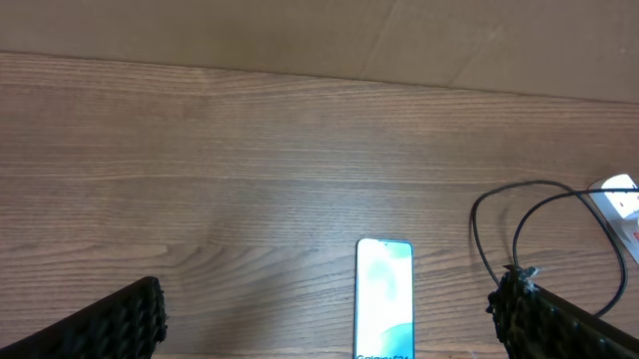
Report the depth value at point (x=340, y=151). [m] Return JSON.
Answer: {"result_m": 0.467}
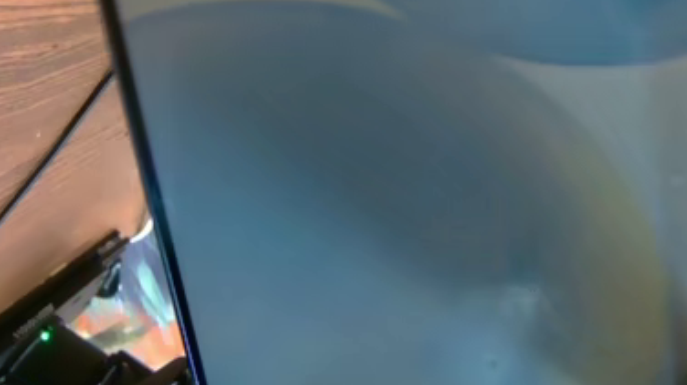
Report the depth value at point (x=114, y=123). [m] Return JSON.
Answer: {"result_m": 0.467}
